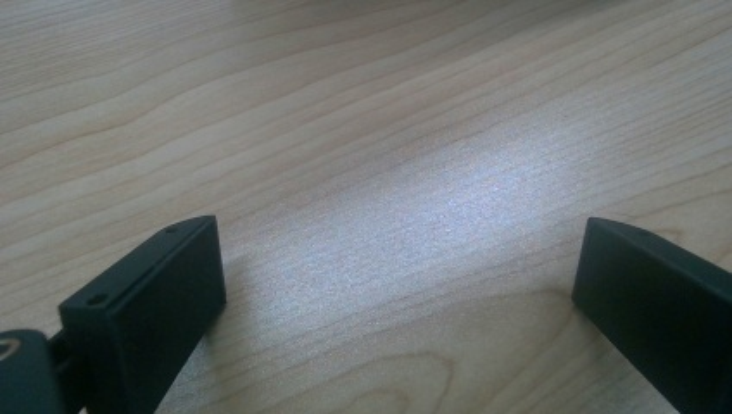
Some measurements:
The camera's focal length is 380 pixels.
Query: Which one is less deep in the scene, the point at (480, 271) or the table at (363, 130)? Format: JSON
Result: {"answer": "point at (480, 271)"}
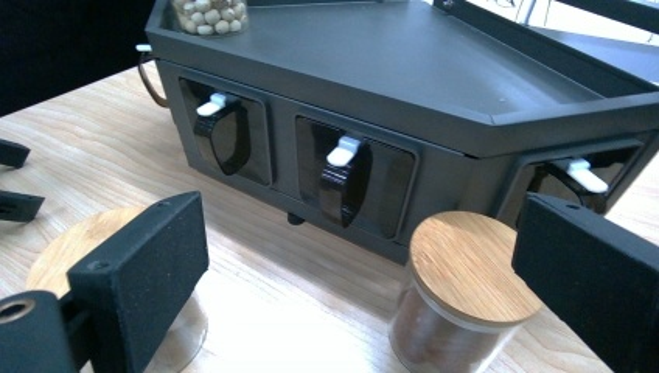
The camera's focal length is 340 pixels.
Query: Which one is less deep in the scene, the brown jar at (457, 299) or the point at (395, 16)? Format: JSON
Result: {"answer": "brown jar at (457, 299)"}
